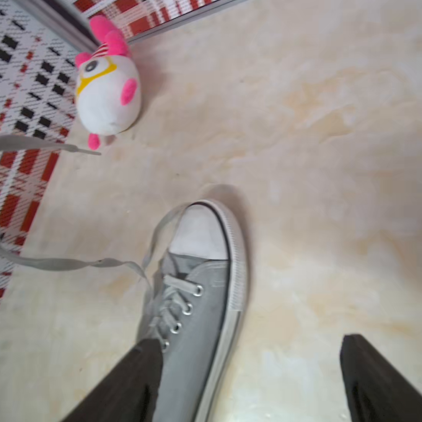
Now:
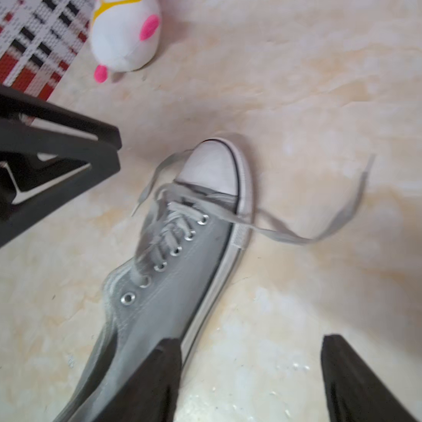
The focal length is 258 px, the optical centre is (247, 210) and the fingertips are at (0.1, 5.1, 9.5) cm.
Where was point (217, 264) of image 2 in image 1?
[218, 334]
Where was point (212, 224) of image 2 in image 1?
[207, 293]
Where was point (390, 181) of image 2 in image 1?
[380, 221]
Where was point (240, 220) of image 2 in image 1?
[234, 284]
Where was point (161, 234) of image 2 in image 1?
[159, 314]
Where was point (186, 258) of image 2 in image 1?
[186, 333]
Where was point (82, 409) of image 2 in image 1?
out of view
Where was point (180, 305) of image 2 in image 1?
[188, 383]
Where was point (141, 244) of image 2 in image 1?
[142, 326]
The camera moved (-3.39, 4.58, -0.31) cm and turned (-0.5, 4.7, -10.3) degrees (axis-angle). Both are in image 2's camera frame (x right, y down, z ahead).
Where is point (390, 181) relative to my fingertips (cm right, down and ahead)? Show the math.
Match in image 1: (380, 221)
Lens distortion: small
With the camera's turn undone = (380, 221) rotated by (0.5, -4.7, 10.3) degrees = (351, 239)
Parallax in y = 239 - 181 = 58 px
Pixels from centre = 239 - 210 = 29 px
Depth = (focal length * move down - pixels from centre * move ahead) / parallax = (258 * 4.58 - 29 * (-0.31)) / 58 = (1181.64 - (-8.99)) / 58 = 1190.63 / 58 = 20.5 cm
Right of the camera = (x - centre x) * depth / focal length = (390 - 247) * 20.5 / 258 = 11.4 cm
Down from the camera = (y - centre y) * depth / focal length = (181 - 210) * 20.5 / 258 = -2.3 cm
Offset = (right, down, depth) - fingertips = (11.4, -2.3, 20.5) - (0.1, 5.1, 9.5) = (11.3, -7.4, 11.0) cm
Between the fingers? no
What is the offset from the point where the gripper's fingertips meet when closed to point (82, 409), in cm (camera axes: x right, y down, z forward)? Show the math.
Match in image 1: out of view, so can't triangulate
Estimated depth ~ 17.4 cm
Right of the camera ~ -11.2 cm
Down from the camera ~ 12.6 cm
Offset = (right, down, depth) - fingertips = (-11.2, 12.6, 17.4) - (0.1, 5.1, 9.5) = (-11.3, 7.5, 7.9) cm
Between the fingers? no
